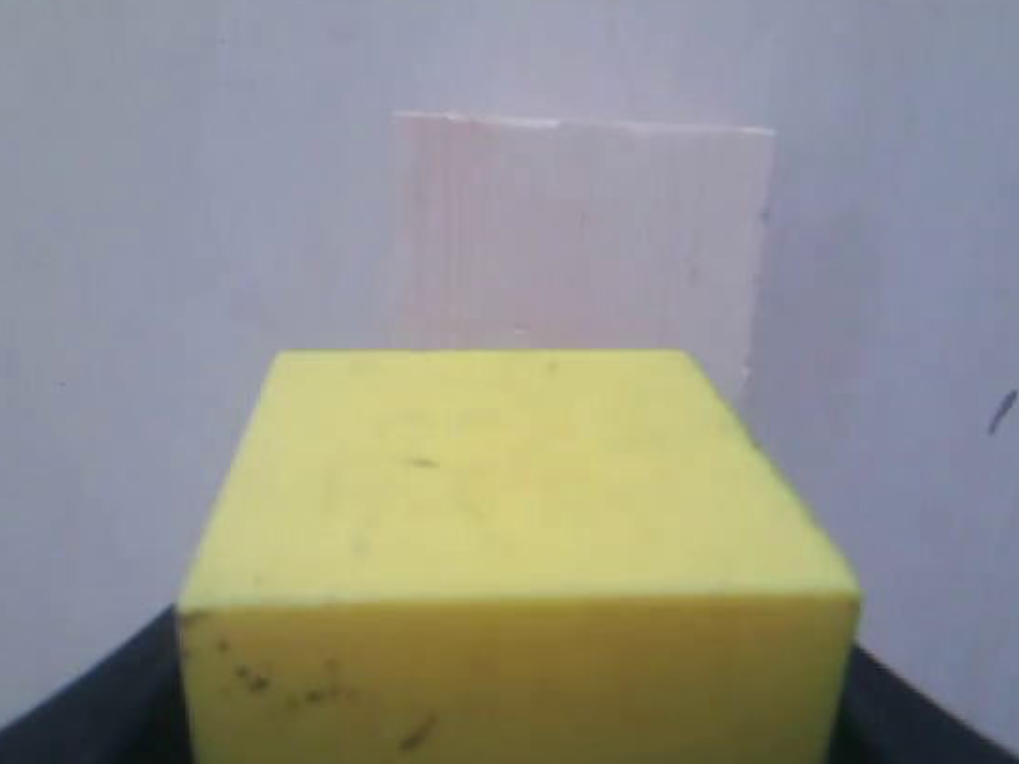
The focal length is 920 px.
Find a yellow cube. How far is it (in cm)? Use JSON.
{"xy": [519, 620], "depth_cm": 7.2}
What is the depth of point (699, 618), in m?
0.074
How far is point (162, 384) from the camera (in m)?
0.296
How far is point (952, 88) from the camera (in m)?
0.245
